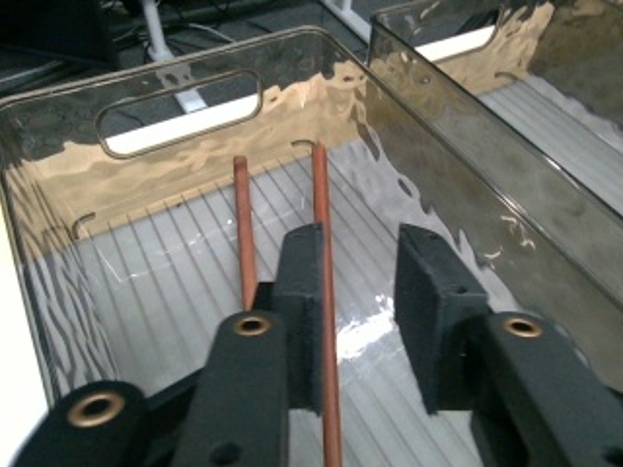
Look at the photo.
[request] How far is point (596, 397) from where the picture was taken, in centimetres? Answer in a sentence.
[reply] Point (596, 397) has a depth from the camera of 5.4 centimetres.
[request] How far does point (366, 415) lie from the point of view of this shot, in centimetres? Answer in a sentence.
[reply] In this image, the depth of point (366, 415) is roughly 17.6 centimetres.
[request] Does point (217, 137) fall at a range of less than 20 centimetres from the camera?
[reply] no
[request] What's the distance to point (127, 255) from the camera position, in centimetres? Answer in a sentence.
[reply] The range from the camera to point (127, 255) is 21.6 centimetres.
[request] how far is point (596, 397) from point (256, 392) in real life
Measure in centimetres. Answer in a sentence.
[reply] A string stretched from point (256, 392) to point (596, 397) would measure 4.5 centimetres.
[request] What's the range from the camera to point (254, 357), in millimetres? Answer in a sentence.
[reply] In camera coordinates, point (254, 357) has a depth of 64 millimetres.
